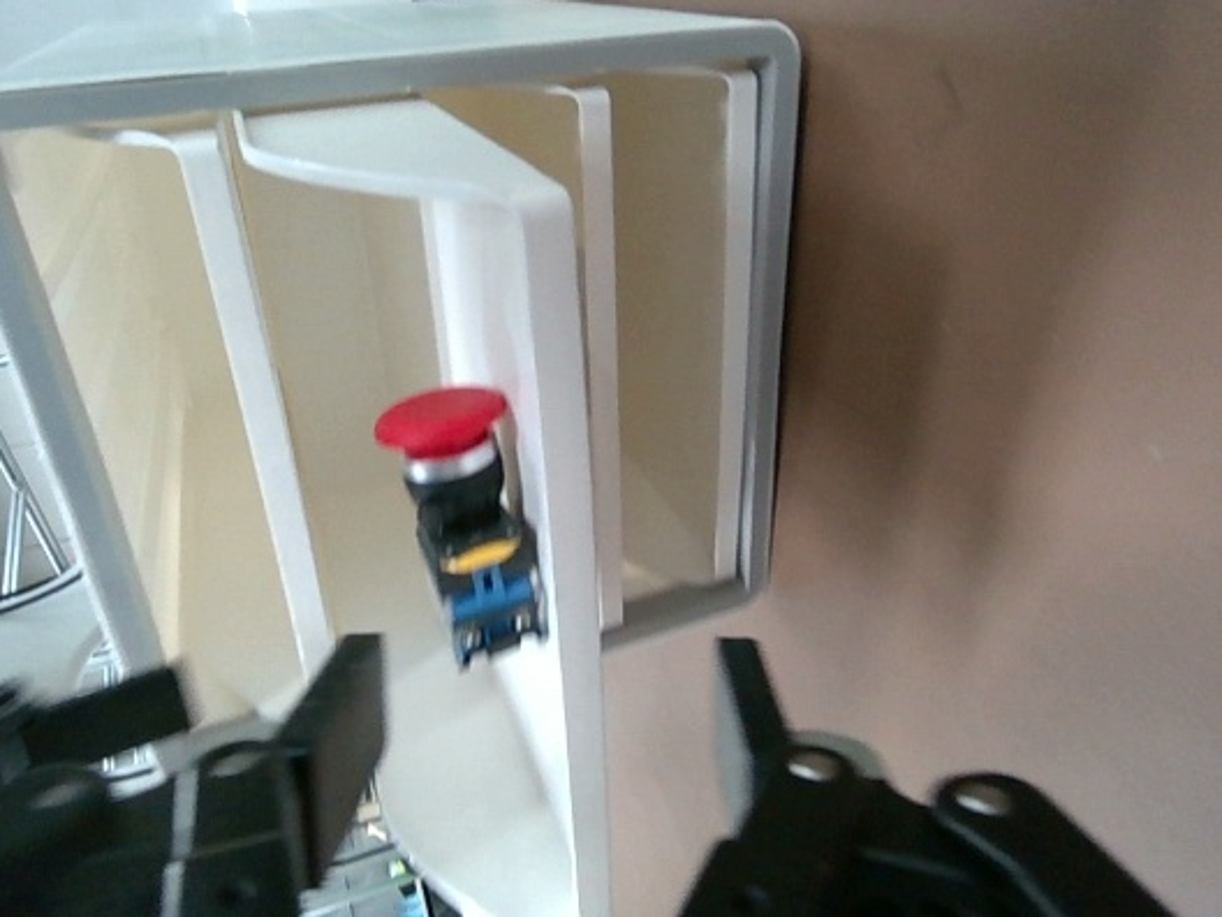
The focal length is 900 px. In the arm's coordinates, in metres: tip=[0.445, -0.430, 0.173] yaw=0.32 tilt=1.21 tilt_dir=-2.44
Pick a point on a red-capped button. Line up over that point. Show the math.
Red-capped button: at (433, 424)
Where the gripper would land: (1213, 491)
Gap right in the picture ≈ -0.105 m
Gap up in the picture ≈ 0.006 m
Picture right, in the arm's axes = (cos(yaw), sin(yaw)) = (cos(0.32), sin(0.32)) = (0.949, 0.315)
Picture up, in the arm's axes = (-sin(yaw), cos(yaw)) = (-0.315, 0.949)
Move = gap right × picture right + gap up × picture up = -0.105 × (0.949, 0.315) + 0.006 × (-0.315, 0.949) = (-0.102, -0.027) m
Goal = tip + move = (0.445, -0.430) + (-0.102, -0.027) = (0.343, -0.457) m
Length of the move = √((-0.102)² + (-0.027)²) = 0.106 m
Already lined up (within 0.02 m)? 0.106 ≥ 0.02, so no
